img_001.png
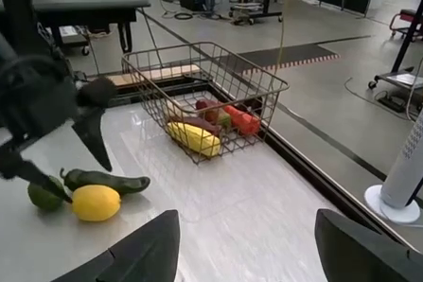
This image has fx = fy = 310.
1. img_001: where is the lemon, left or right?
Left
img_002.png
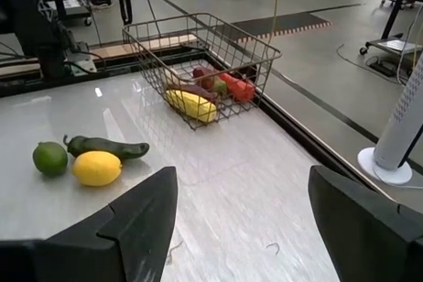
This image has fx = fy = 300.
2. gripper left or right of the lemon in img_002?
Right
